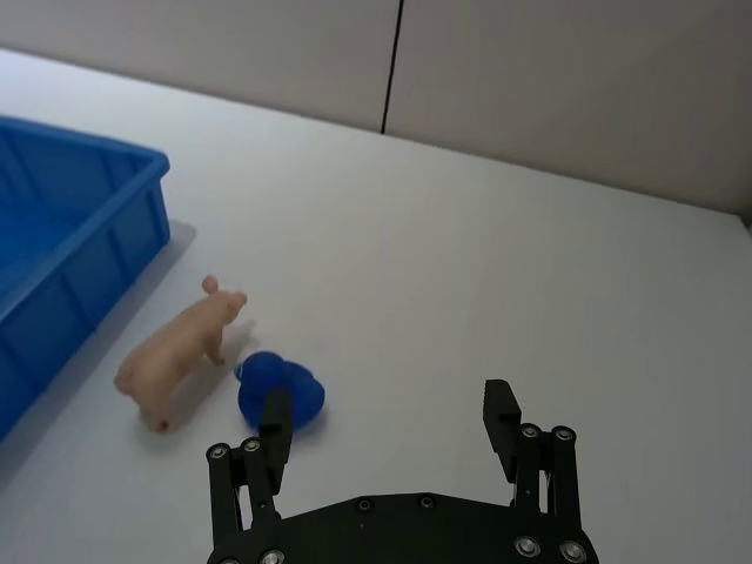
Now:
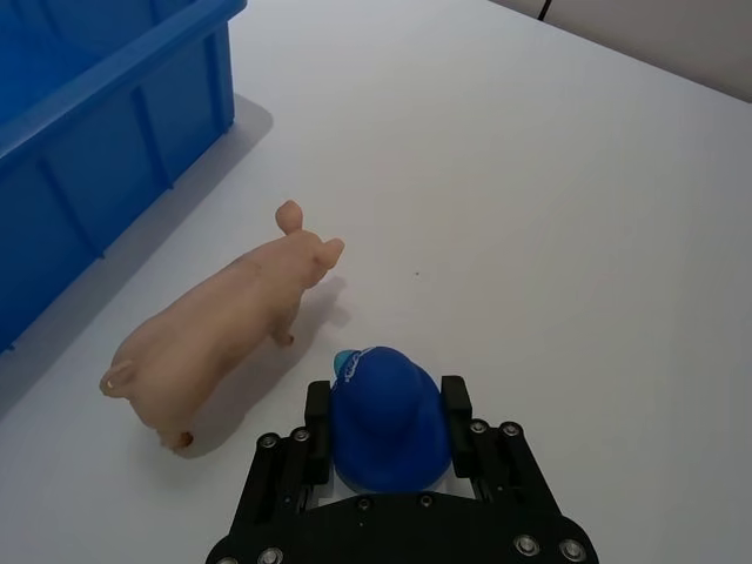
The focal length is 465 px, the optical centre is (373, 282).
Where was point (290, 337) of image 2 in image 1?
[222, 359]
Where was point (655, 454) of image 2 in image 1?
[457, 388]
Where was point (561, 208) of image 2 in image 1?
[396, 256]
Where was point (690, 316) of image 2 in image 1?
[482, 308]
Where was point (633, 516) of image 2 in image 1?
[443, 423]
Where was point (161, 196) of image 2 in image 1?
[128, 291]
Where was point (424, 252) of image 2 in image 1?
[306, 297]
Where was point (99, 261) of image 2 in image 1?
[93, 334]
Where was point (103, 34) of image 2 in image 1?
[76, 195]
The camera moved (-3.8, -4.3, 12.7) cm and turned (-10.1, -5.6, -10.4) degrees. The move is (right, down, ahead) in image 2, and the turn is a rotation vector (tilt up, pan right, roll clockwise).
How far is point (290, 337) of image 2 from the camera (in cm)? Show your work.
Same point in image 1: (222, 359)
Lens distortion: small
Corrected for the turn = (222, 359) rotated by (10.1, 5.6, 10.4) degrees = (268, 252)
Parallax in y = 252 - 337 = -85 px
Pixels from centre = 252 - 282 = -30 px
Depth = (focal length * move down - pixels from centre * move ahead) / parallax = (465 * (-4.3) - (-30) * 12.7) / (-85) = (-1999.5 - (-381)) / (-85) = -1618.5 / (-85) = 19.0 cm
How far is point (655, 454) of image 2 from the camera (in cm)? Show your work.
Same point in image 1: (457, 388)
Lens distortion: small
Corrected for the turn = (457, 388) rotated by (10.1, 5.6, 10.4) degrees = (489, 323)
Parallax in x = 489 - 655 = -166 px
Pixels from centre = 489 - 373 = 116 px
Depth = (focal length * move right - pixels from centre * move ahead) / parallax = (465 * (-3.8) - 116 * 12.7) / (-166) = (-1767 - 1473.2) / (-166) = -3240.2 / (-166) = 19.5 cm
